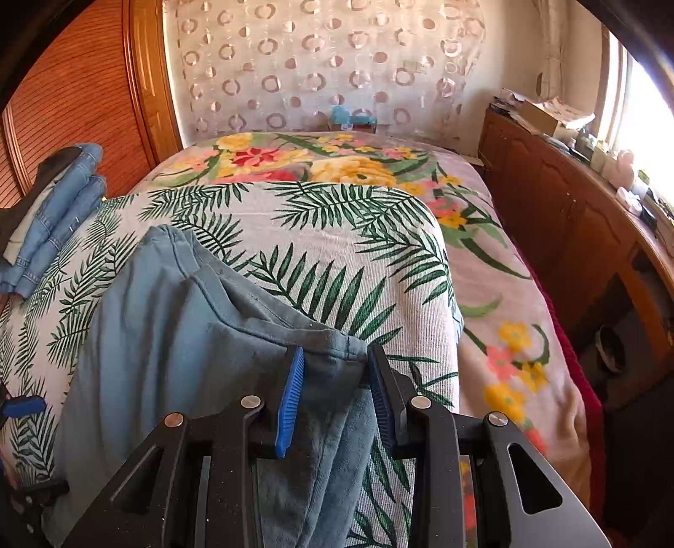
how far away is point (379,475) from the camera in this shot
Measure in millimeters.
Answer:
92 mm
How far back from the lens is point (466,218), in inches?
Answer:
25.3 in
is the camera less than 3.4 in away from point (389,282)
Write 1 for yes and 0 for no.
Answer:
0
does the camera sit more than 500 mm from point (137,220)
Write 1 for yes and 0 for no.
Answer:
0
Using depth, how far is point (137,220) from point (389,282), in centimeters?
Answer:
25.8 cm
